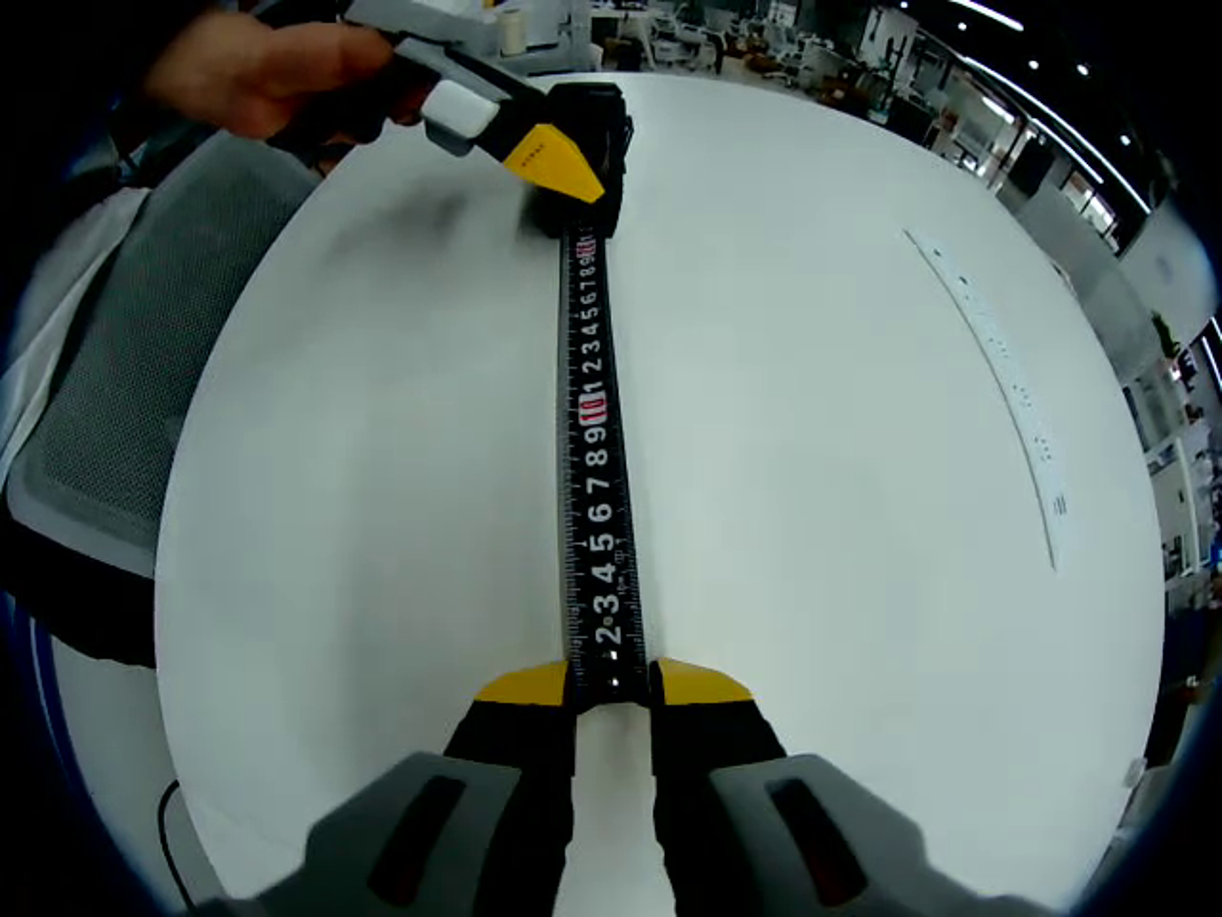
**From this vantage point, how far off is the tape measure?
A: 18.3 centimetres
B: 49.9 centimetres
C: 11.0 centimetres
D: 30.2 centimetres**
C

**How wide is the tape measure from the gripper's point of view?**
2.2 centimetres

